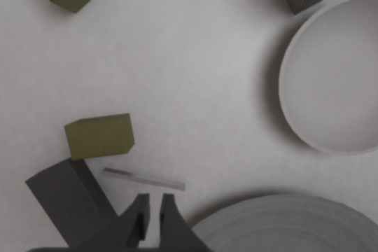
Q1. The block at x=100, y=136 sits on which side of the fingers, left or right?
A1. Left.

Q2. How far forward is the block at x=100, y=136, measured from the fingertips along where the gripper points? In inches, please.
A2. About 2.5 inches, forward only.

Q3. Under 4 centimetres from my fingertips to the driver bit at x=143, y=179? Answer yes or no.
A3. no

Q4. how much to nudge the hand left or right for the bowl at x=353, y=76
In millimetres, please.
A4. Roughly 144 millimetres to the right.

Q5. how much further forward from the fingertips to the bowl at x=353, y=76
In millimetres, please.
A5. Roughly 87 millimetres.

